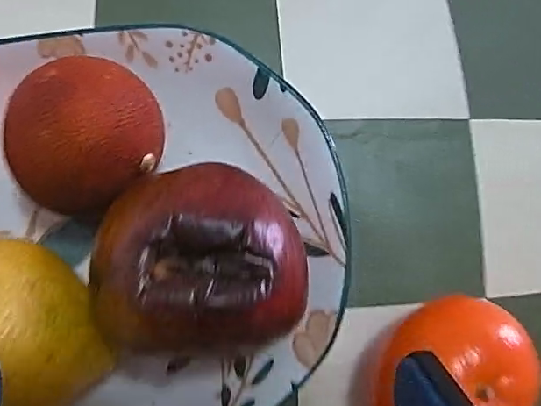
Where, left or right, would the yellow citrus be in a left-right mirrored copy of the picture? right
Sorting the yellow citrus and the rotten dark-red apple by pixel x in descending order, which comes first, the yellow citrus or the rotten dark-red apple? the rotten dark-red apple
